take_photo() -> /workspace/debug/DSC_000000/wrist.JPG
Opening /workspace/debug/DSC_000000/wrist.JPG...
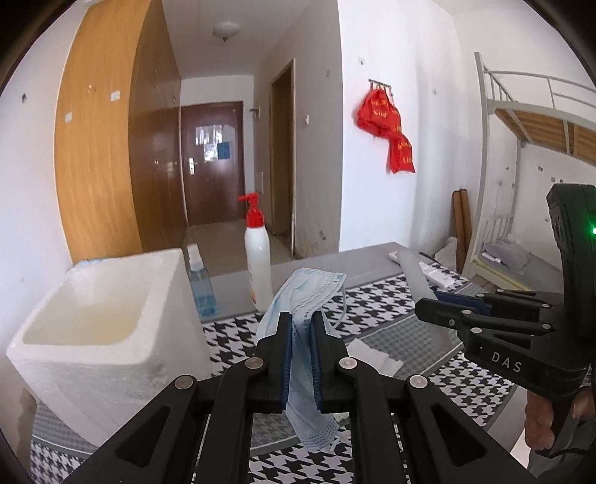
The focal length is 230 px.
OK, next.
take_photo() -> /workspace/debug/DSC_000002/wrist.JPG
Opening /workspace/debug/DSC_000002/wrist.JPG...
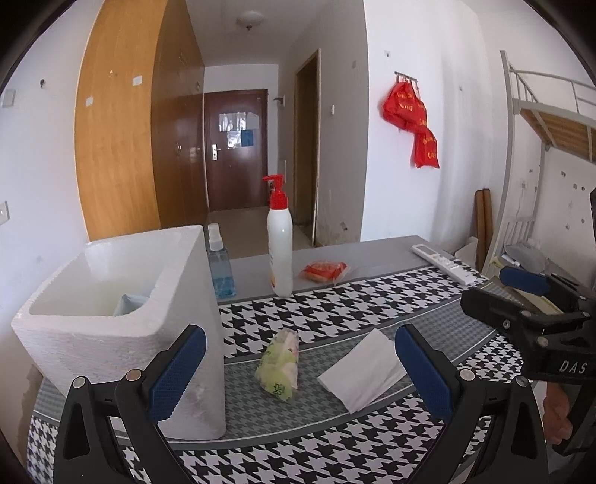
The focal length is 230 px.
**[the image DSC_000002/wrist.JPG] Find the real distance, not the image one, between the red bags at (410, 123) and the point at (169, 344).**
155.1 centimetres

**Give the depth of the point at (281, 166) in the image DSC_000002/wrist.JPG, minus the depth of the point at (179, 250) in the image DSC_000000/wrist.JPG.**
305.2 centimetres

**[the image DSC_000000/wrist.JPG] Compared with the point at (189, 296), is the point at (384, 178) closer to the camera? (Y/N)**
N

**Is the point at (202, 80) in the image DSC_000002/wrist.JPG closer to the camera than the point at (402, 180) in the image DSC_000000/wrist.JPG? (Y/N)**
N

